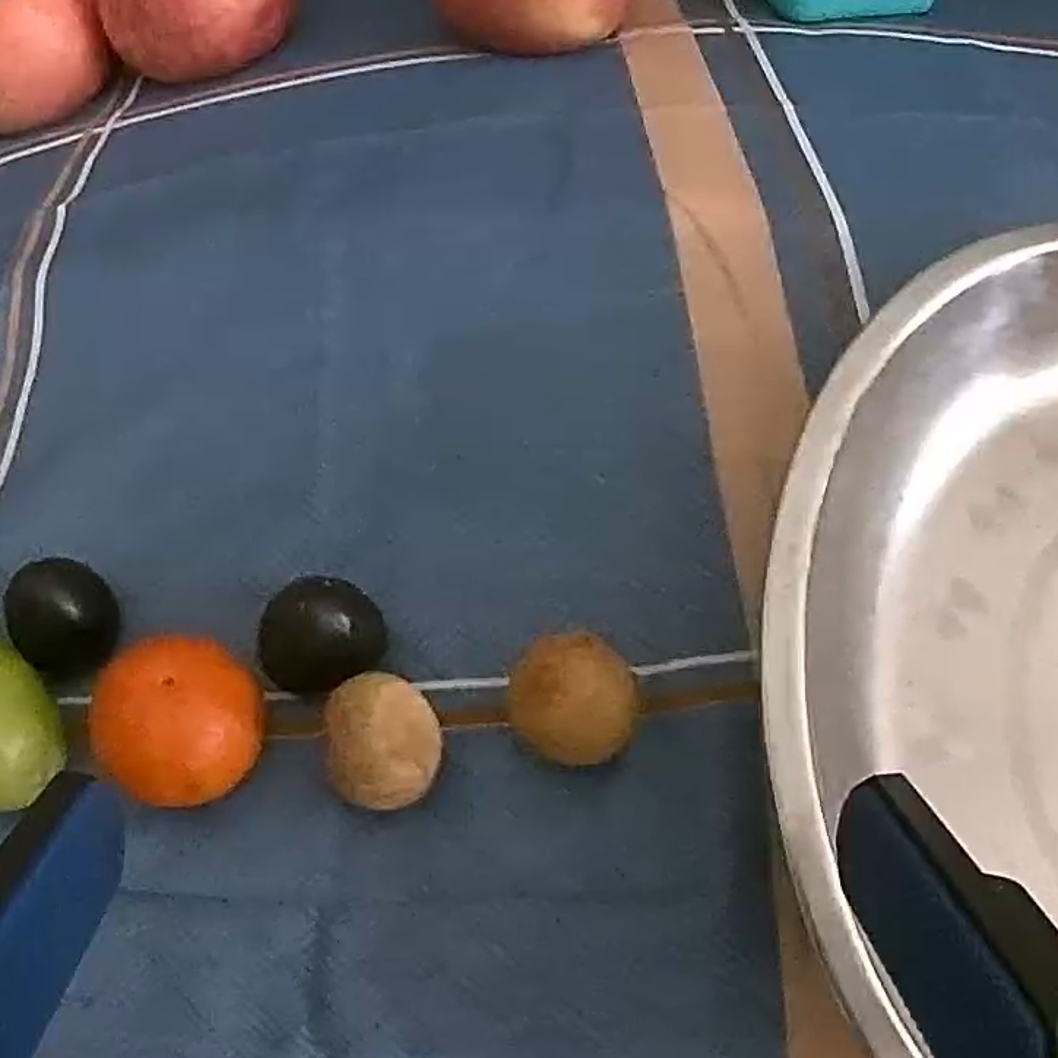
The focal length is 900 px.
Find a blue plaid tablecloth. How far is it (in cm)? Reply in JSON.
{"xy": [418, 344], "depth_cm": 21.8}
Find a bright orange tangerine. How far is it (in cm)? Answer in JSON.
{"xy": [173, 719], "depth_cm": 16.0}
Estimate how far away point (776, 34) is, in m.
0.261
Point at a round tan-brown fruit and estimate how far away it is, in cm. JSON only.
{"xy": [383, 740], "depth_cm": 15.9}
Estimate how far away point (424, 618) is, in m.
0.188
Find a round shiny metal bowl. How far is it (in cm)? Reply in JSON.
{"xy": [1035, 636], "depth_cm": 16.5}
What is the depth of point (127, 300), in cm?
24.5
